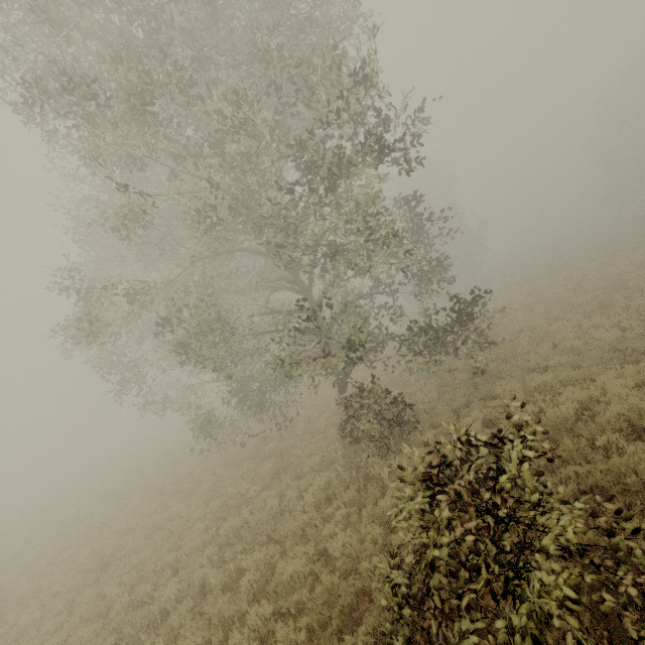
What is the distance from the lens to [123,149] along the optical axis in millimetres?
9273

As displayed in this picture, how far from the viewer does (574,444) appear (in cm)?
702

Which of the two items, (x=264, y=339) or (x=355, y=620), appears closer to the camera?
(x=355, y=620)

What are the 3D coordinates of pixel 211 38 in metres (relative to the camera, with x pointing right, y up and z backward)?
(-3.28, 8.35, -9.49)

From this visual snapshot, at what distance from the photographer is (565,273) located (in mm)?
23266

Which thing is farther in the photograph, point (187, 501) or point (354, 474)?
point (187, 501)

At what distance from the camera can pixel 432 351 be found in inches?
421

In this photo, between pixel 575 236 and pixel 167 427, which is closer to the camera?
pixel 167 427

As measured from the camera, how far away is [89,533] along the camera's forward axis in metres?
14.7

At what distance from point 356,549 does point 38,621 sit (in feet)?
33.4

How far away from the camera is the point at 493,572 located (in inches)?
126

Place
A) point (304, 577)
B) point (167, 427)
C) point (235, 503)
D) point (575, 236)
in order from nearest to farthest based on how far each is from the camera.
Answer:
point (304, 577) < point (235, 503) < point (167, 427) < point (575, 236)

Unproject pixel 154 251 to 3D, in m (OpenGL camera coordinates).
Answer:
(-7.92, 3.35, -15.22)

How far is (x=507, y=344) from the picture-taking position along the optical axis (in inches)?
553

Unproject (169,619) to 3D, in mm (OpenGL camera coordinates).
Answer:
(-3427, -6661, -7238)

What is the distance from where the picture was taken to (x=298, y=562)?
7125 mm

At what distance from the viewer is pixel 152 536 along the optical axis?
11672 millimetres

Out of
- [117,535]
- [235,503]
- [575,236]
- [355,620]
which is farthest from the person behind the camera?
[575,236]

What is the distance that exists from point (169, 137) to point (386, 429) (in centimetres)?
1013

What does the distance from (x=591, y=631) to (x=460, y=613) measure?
2.24m
